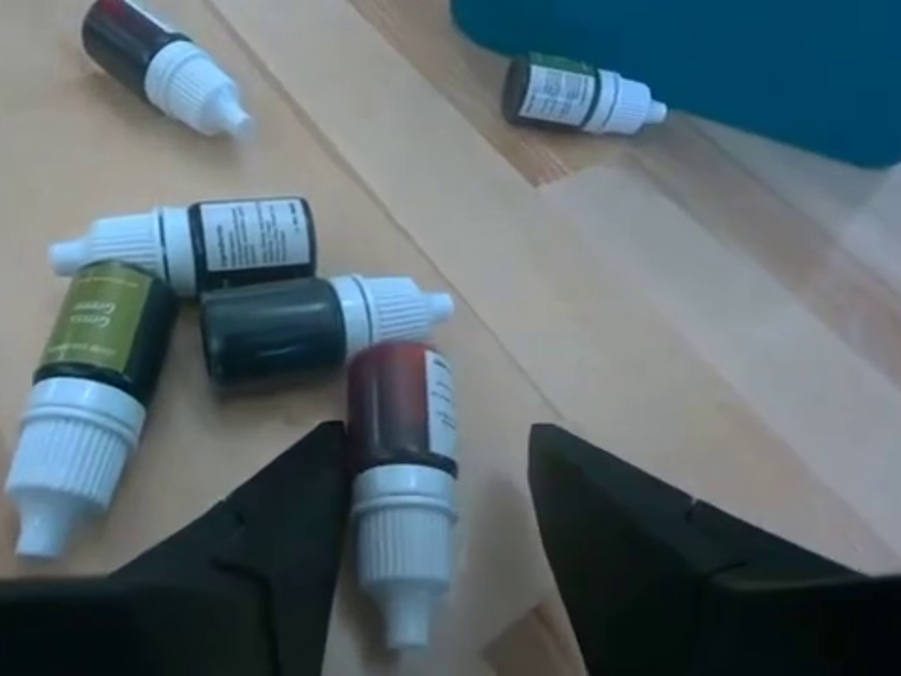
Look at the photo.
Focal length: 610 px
After turning the picture upside down, would the red food coloring bottle at column 400, row 468 end up nearer the top edge than the printed label at column 259, row 235?
a: yes
b: no
a

If every pixel's x is replaced by image width minus x, does the red food coloring bottle at column 400, row 468 then sit to the left or right of the printed label at column 259, row 235?
a: right
b: left
b

If the printed label at column 259, row 235 were mistakenly moved to exactly where the red food coloring bottle at column 400, row 468 is, would it shift to the right or left?
a: right
b: left
a

